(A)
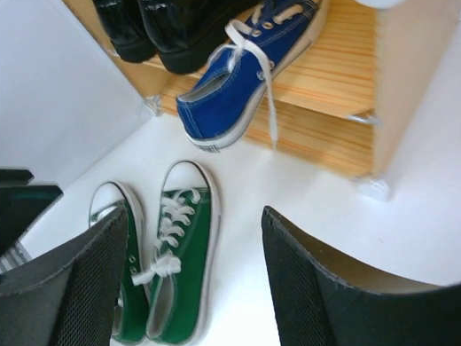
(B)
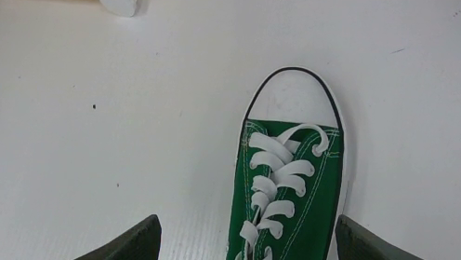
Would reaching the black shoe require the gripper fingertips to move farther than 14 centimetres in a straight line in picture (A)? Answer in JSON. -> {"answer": true}
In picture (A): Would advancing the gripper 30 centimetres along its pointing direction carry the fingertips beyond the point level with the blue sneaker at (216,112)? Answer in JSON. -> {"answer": true}
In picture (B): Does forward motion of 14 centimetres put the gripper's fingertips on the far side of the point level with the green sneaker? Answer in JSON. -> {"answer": true}
